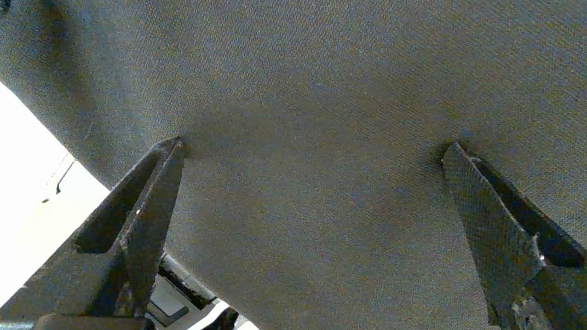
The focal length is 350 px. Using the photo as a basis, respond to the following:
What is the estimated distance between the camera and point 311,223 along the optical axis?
12.2 cm

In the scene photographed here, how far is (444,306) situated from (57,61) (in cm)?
16.3

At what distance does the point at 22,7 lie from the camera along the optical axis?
0.364 feet

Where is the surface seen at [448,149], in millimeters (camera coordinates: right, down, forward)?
(47, -5, 108)

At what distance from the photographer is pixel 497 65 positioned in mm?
104

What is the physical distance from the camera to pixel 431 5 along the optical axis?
0.099 metres

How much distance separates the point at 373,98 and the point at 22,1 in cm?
11.8

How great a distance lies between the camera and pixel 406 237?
0.120 metres

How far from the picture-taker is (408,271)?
0.407 ft

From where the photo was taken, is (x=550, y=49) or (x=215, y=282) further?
(x=215, y=282)

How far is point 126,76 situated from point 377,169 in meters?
0.090

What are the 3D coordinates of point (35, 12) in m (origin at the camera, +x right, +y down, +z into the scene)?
(-0.086, -0.051, 0.113)

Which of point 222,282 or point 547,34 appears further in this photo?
point 222,282

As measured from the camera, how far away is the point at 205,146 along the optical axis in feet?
0.379

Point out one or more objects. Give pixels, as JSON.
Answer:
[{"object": "hoodie", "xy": [316, 71]}]

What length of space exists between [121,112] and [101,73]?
0.053 feet

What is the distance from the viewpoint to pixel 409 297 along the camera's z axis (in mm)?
129
